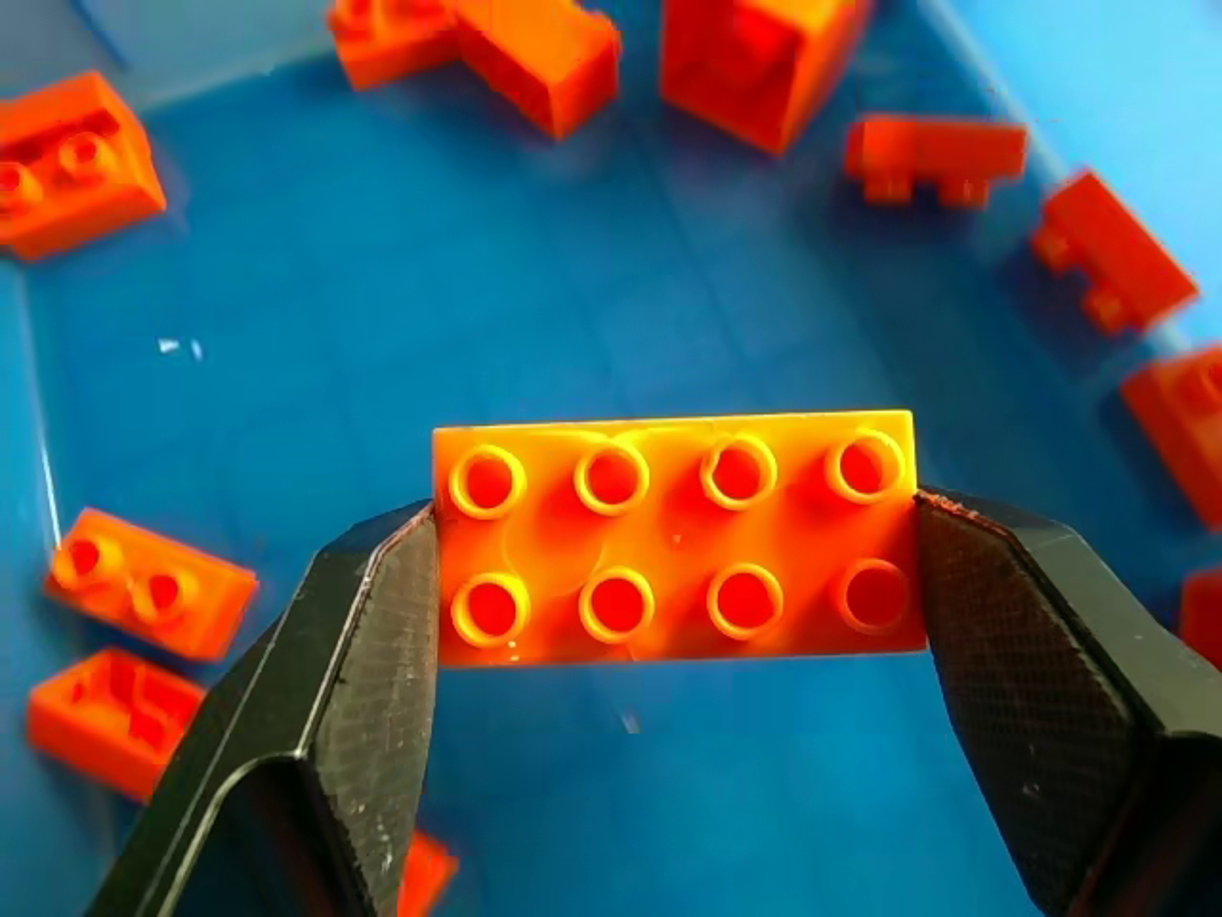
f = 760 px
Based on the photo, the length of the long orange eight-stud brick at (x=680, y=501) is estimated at 6 cm.
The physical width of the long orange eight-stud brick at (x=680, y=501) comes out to 3 cm.
